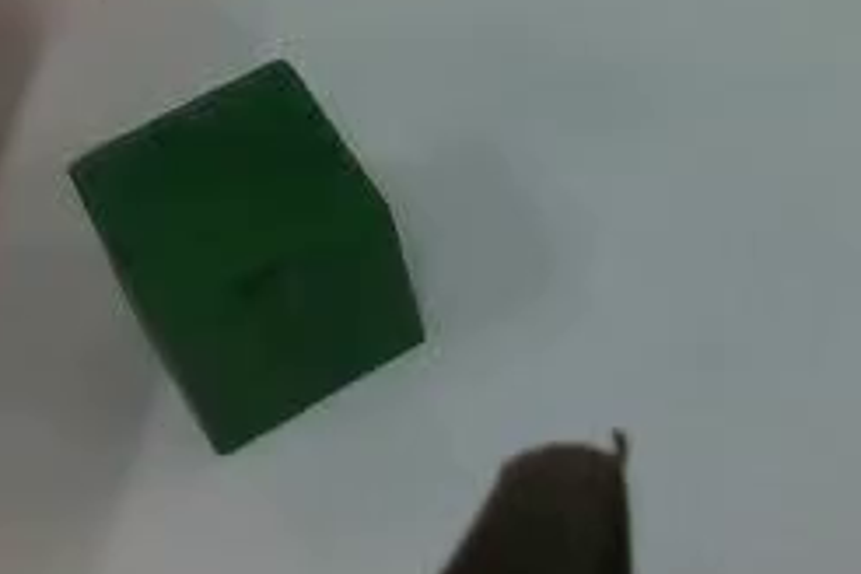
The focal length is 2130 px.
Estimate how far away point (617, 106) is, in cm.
49.8
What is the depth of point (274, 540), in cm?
42.8
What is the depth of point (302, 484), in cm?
43.6
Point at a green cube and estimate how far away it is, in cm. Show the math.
Pixel: (239, 215)
Edge pixels: (178, 110), (333, 389)
Size in pixels = √((333 − 178)² + (389 − 110)²) = 319 px
Real size ≈ 6.6 cm
Distance from the camera = focal length × real size / size in pixels = 2130 × 6.6 / 319 = 44.1 cm
